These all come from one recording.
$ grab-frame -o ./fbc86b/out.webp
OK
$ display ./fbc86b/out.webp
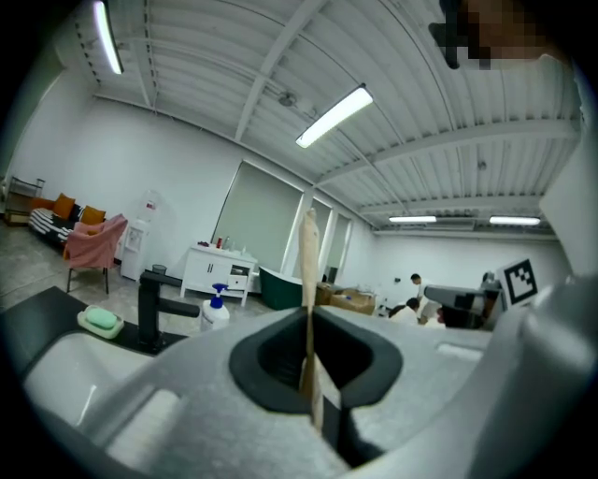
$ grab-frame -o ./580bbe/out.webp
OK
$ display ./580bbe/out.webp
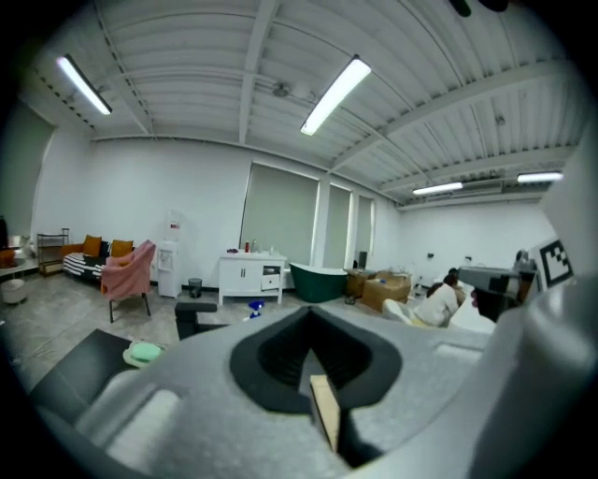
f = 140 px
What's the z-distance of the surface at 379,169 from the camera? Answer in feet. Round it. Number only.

9

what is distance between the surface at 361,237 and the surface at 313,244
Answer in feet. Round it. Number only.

5

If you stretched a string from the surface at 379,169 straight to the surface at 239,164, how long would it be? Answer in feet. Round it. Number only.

9

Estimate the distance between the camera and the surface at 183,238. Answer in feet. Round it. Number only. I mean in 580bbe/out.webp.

6

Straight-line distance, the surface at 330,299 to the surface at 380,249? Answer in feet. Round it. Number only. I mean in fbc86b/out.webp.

10

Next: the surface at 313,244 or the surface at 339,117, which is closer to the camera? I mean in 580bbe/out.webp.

surface at 339,117

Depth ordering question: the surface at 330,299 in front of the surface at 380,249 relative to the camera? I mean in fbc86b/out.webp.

Yes

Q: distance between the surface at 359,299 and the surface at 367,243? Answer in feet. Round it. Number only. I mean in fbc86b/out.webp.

9

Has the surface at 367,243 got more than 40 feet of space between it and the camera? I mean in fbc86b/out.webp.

No

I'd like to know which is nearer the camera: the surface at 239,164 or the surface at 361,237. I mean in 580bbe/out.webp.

surface at 239,164

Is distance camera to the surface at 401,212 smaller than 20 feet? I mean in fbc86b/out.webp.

Yes

